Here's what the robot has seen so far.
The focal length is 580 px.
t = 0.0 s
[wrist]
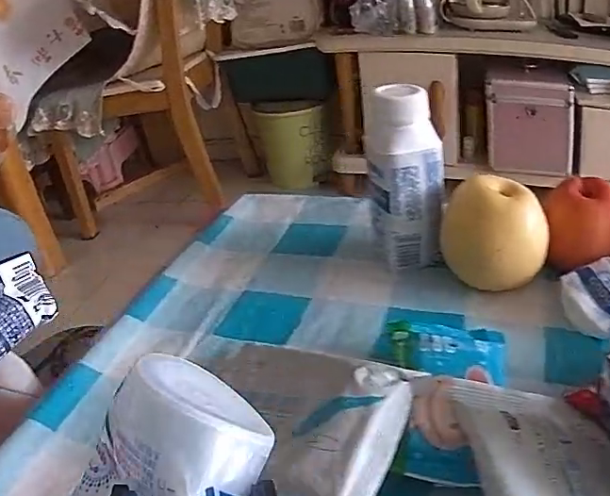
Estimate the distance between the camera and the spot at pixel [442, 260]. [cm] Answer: The depth is 44.8 cm.
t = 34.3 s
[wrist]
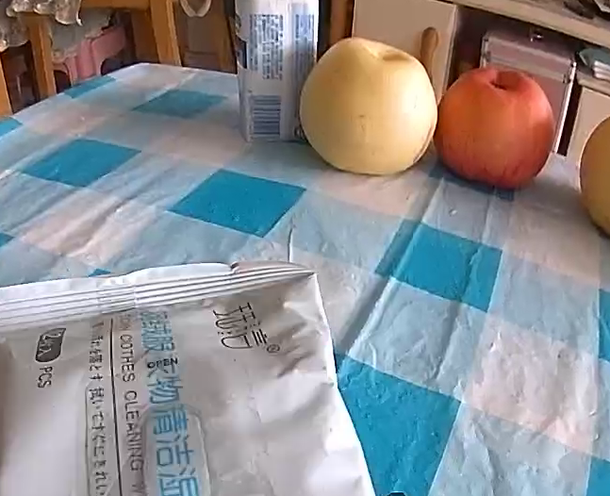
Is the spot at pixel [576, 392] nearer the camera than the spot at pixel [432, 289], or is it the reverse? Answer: The spot at pixel [576, 392] is nearer the lens.
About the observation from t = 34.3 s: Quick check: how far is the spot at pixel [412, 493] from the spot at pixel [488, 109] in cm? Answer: Roughly 23.2 cm.
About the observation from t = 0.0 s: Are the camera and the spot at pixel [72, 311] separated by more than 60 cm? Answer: Yes.
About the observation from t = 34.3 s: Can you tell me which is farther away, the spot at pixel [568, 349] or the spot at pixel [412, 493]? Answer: The spot at pixel [568, 349], by depth.
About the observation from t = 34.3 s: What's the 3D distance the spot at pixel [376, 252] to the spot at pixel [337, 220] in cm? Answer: approx 3.2 cm
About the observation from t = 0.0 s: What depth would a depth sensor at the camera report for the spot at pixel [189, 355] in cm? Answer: Roughly 37.9 cm.
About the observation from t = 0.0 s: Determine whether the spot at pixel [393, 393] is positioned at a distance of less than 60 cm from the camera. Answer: Yes.
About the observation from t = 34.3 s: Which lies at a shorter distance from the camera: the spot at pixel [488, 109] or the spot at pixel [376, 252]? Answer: Should be the spot at pixel [376, 252].
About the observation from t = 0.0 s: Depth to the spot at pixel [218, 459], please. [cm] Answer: It's about 11.1 cm away.
